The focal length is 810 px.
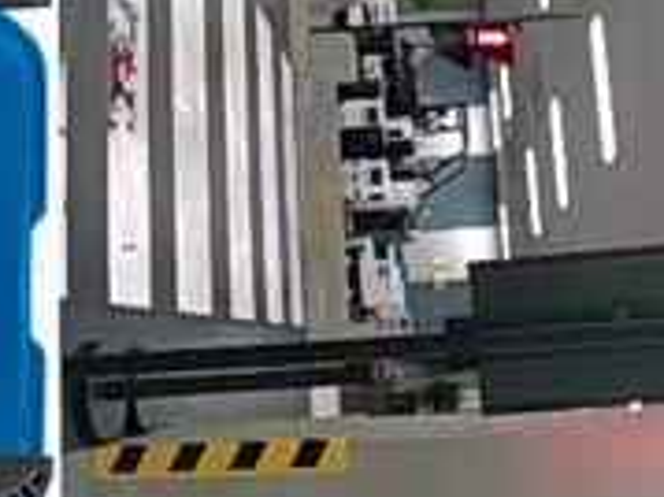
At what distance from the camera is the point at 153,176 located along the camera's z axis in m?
3.269

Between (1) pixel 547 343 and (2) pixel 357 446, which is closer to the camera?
(1) pixel 547 343

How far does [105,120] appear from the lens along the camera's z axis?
2.805m

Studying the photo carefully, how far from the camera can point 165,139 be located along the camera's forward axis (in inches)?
133.81

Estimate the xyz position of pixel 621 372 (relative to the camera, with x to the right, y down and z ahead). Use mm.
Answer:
(622, 266, 1727)

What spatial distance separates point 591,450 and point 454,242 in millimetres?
5831

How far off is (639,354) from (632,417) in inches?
32.66

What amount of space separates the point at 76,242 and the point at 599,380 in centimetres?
159.9

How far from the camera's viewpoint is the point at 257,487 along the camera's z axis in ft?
8.020

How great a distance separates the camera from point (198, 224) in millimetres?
3829

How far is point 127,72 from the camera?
3014 mm

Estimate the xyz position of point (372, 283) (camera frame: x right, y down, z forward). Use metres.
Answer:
(0.413, 0.350, 8.157)

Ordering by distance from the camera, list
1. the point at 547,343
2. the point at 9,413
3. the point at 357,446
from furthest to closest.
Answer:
1. the point at 357,446
2. the point at 547,343
3. the point at 9,413

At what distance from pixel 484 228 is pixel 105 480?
20.000ft

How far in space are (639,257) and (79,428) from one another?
5.490 ft

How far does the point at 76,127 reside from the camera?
254.9 cm

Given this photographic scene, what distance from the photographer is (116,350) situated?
2.795 m

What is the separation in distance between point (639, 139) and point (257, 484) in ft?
13.803

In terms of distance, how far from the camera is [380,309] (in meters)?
8.198

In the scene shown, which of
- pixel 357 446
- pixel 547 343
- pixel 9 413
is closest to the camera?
pixel 9 413

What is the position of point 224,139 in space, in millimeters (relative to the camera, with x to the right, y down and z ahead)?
(-582, -597, 4370)

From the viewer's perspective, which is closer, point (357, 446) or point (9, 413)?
point (9, 413)
